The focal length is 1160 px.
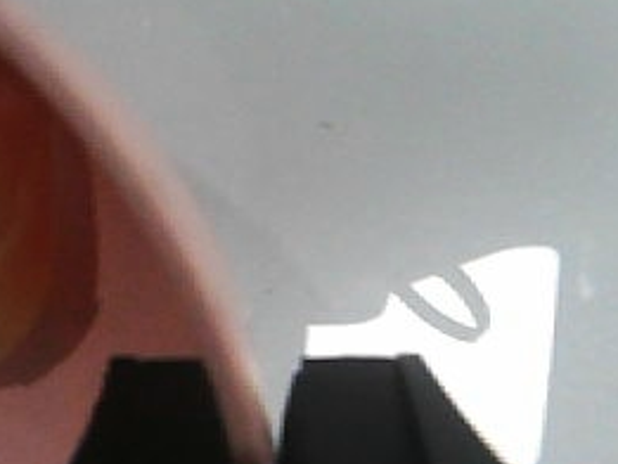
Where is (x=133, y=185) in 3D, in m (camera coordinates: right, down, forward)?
(-0.026, -0.007, 0.169)

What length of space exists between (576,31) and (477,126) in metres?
0.020

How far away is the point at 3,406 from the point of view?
0.167 meters

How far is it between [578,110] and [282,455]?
98mm

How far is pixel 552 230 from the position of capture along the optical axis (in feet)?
0.597

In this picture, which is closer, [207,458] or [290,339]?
[207,458]

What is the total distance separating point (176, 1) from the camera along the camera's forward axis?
6.63 inches

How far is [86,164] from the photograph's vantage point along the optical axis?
165mm

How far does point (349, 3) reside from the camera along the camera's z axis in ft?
0.560

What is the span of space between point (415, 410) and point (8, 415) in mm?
86

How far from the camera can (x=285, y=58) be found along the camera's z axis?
17.2cm

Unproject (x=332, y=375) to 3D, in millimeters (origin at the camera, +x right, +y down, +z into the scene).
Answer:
(2, 13, 105)

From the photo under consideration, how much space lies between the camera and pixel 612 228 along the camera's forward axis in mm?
183

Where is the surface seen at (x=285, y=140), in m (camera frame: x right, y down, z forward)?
(-0.004, -0.014, 0.175)

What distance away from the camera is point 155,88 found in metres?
0.171

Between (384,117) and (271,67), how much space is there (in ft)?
0.062

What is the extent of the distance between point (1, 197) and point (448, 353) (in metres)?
0.073

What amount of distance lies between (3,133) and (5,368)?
33 millimetres

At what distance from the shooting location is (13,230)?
160mm
